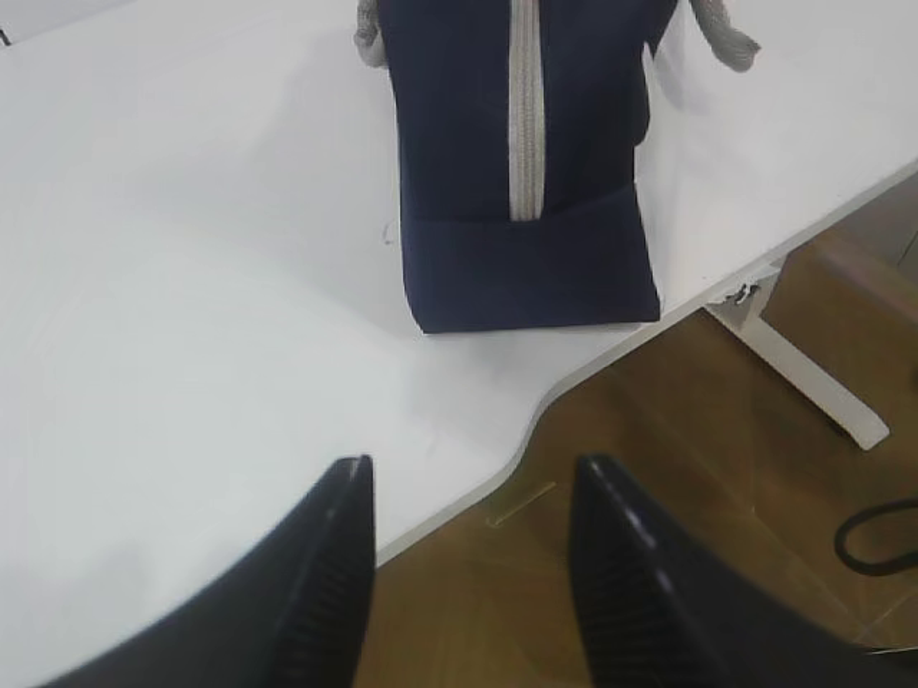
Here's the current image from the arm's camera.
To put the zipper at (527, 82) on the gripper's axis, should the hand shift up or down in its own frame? up
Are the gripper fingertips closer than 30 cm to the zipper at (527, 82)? yes
